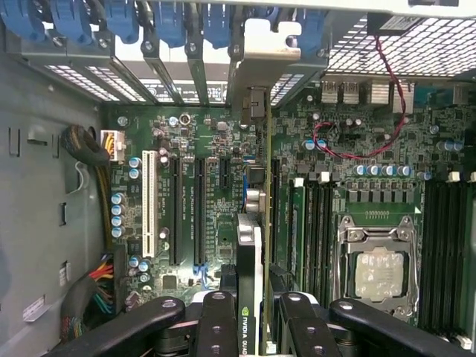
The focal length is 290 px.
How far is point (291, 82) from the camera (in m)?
0.170
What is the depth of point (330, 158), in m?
0.253
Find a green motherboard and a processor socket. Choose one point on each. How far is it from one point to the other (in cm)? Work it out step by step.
Green motherboard: at (201, 200), depth ≈ 24.8 cm
Processor socket: at (380, 272), depth ≈ 25.5 cm
Offset in the image plane ≈ 16.9 cm
Depth offset = 25.5 - 24.8 = 0.7 cm
Straight-line distance = √(offset in the image plane² + depth offset²) = √(16.9² + 0.7²) = 16.9 cm
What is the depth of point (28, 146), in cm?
15.1
